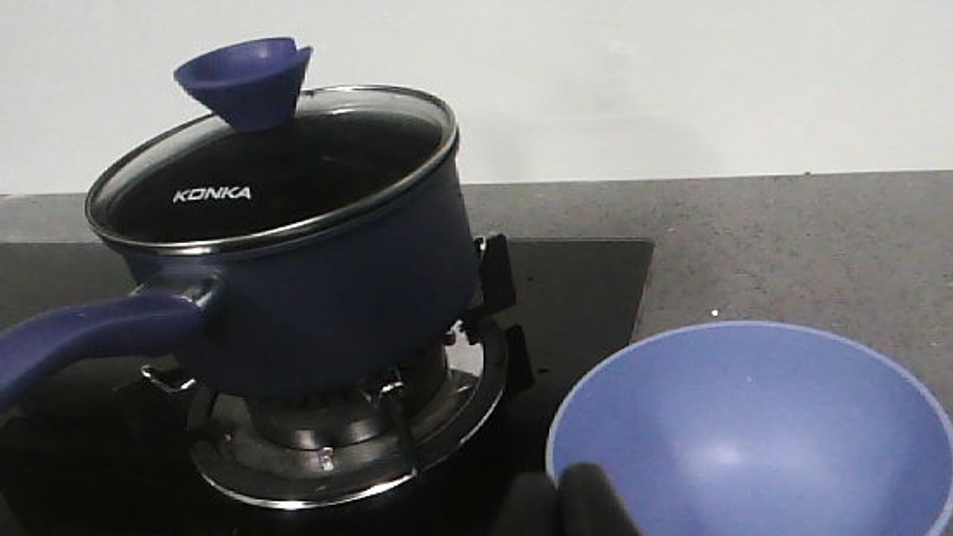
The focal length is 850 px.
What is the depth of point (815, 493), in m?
0.37
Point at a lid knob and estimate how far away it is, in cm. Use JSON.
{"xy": [248, 80], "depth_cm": 38.0}
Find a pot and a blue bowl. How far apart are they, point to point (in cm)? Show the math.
Pot: pixel (290, 228), depth ≈ 34.3 cm
Blue bowl: pixel (787, 467), depth ≈ 37.3 cm
Difference across the image ≈ 23.2 cm
Depth difference = 37.3 - 34.3 = 3.0 cm
Distance = √(difference across the image² + depth difference²) = √(23.2² + 3.0²) = 23.4 cm
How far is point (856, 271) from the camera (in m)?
0.53
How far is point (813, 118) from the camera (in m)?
0.62
